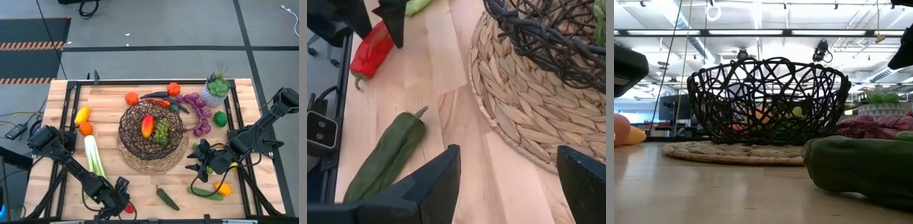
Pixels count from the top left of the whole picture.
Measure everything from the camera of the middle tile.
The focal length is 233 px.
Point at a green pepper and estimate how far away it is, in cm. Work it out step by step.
Location: (386, 159)
Edges: (375, 147), (403, 166)
Size in the image = √((403 - 375)² + (166 - 147)²) = 34 px
Real size ≈ 3.8 cm
Depth = focal length × real size / size in the image = 233 × 3.8 / 34 = 26.0 cm
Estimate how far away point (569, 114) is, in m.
0.238
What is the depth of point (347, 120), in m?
0.331
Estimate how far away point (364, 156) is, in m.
0.292
